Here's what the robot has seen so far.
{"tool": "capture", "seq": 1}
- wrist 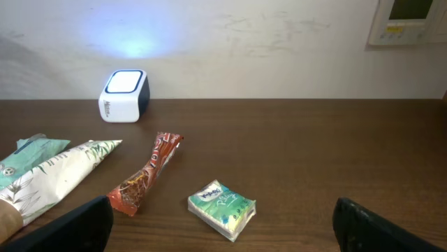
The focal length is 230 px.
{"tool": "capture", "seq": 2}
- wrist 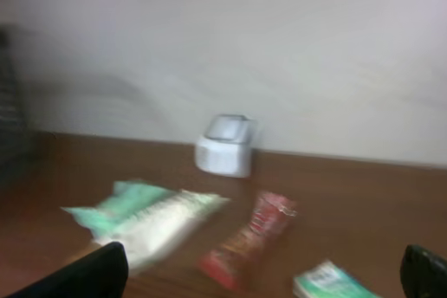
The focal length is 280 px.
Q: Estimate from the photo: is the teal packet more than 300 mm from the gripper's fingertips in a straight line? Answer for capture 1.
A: Nope
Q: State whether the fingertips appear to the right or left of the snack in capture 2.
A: Right
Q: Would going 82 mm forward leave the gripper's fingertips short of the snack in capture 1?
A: Yep
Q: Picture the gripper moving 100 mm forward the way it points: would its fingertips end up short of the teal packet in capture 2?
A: Yep
